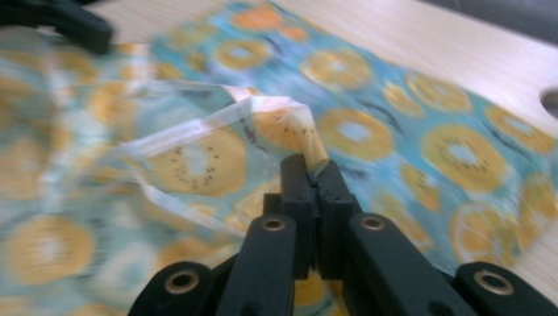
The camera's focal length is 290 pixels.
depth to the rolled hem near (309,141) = 11.4 cm.
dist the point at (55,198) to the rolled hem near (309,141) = 17.6 cm.
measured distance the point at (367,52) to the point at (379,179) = 12.5 cm.
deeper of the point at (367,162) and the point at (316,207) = The point at (367,162).
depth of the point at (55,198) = 18.5 cm.
